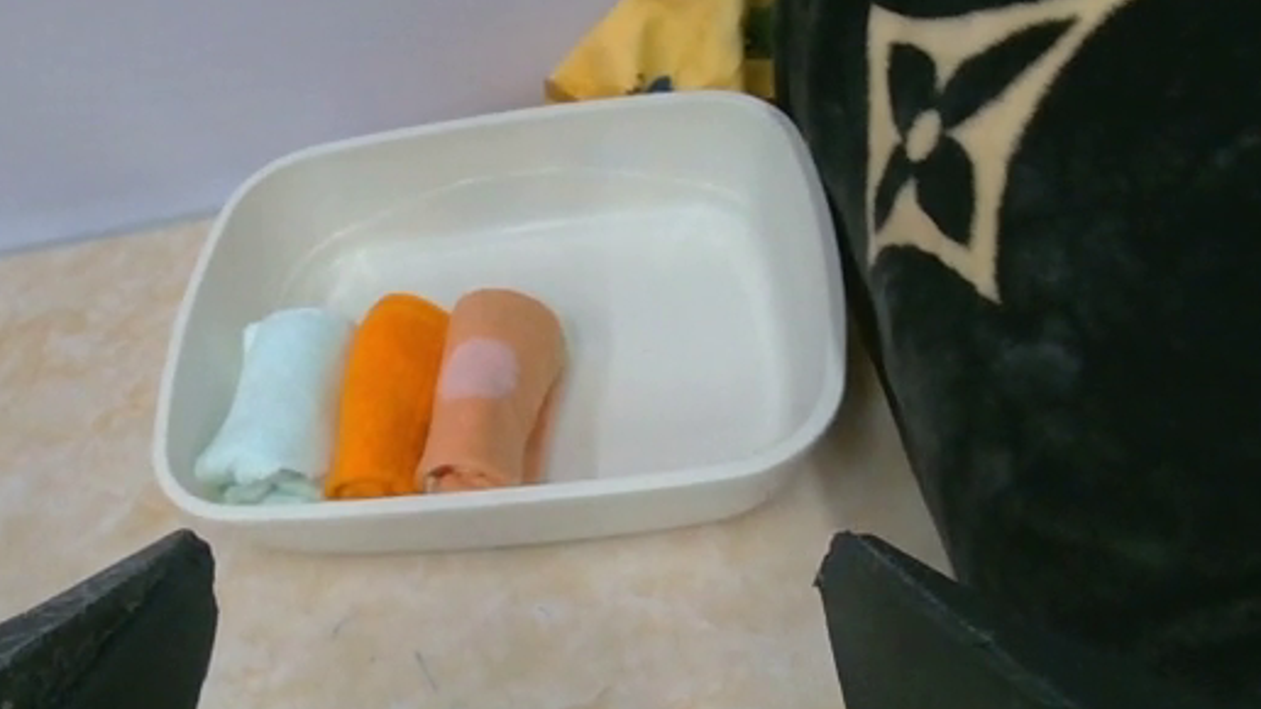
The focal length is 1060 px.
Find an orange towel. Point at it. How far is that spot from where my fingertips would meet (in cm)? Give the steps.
Where the fingertips would meet: at (527, 551), depth: about 14.9 cm
Orange towel: at (399, 338), depth: about 58.2 cm
Ahead = object depth - fingertip depth = 58.2 - 14.9 = 43.3 cm
Right of the fingertips: about -8.2 cm
Down from the fingertips: about -5.7 cm
Straight-line distance = sqrt(ahead^2 + right^2 + down^2) = sqrt(43.3^2 + (-8.2)^2 + (-5.7)^2) = 44.4 cm
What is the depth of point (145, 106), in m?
0.741
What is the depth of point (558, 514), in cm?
51.0
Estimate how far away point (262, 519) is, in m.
0.509
